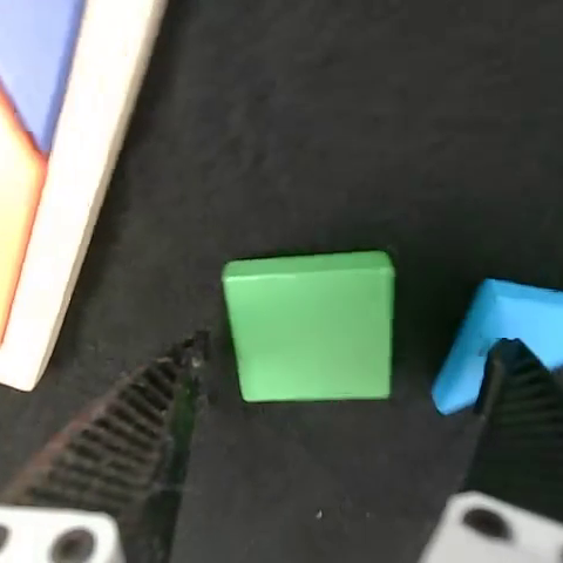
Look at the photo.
Input: Could you tell me the width of the green square @ column 311, row 317?
Output: 0.036 m
Input: what depth is the green square @ column 311, row 317 at
Output: 0.118 m
